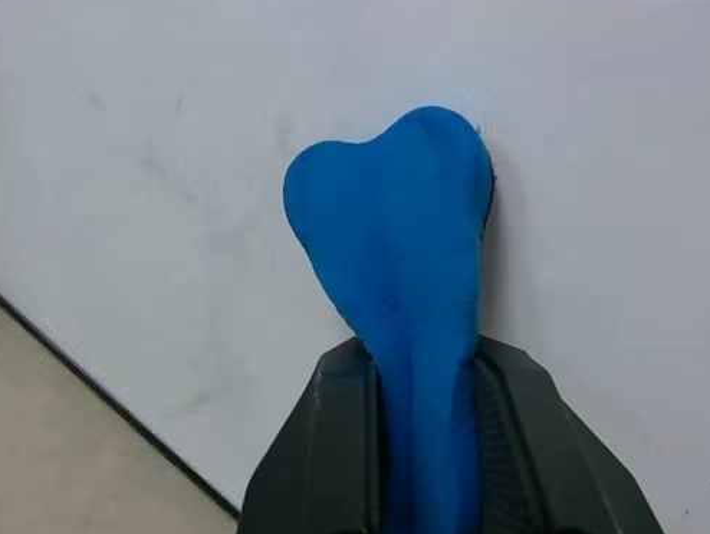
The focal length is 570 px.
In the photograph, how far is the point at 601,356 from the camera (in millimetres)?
99

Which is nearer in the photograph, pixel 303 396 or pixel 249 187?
pixel 303 396

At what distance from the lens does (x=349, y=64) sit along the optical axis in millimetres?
115

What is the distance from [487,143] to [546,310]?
0.032 metres

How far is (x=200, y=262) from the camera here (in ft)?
0.441

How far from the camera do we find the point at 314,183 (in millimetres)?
100

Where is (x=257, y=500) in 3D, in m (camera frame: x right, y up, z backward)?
(-0.011, -0.027, -0.063)

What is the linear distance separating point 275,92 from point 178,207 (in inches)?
1.44

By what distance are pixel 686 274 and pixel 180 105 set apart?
0.110 meters

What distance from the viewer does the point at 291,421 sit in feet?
0.238

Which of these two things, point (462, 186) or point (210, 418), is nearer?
point (462, 186)

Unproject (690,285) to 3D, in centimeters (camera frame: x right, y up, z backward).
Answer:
(5.4, -0.3, -9.1)

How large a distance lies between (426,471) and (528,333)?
3.9cm

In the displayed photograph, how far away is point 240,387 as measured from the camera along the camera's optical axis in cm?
13.2

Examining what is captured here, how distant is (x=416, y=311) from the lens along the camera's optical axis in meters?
0.086

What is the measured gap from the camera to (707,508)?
0.094 m

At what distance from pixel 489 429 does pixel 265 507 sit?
0.031 meters

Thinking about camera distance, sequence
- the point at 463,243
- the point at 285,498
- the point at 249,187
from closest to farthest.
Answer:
the point at 285,498, the point at 463,243, the point at 249,187

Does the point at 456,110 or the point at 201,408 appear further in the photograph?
the point at 201,408

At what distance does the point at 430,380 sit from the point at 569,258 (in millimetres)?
38

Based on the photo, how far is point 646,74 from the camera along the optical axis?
9.2 centimetres

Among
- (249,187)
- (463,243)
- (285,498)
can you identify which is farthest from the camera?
(249,187)

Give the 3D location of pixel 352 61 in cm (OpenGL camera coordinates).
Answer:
(0.0, 4.1, -11.5)
